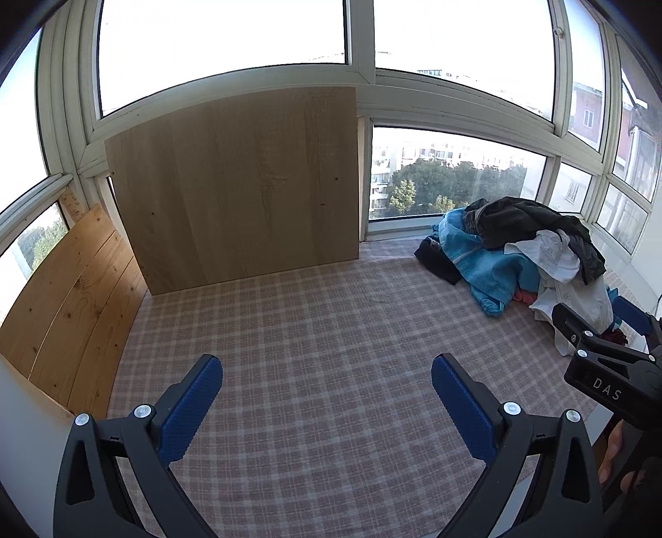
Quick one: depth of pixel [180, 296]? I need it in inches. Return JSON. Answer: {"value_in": 20.6}
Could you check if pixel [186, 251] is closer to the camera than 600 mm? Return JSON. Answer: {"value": true}
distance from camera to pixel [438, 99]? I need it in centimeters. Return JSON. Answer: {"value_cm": 44.4}
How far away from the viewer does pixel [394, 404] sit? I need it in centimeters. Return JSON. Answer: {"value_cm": 33.9}
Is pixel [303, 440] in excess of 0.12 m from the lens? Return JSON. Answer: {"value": true}
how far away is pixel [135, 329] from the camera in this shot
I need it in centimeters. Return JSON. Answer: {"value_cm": 44.7}
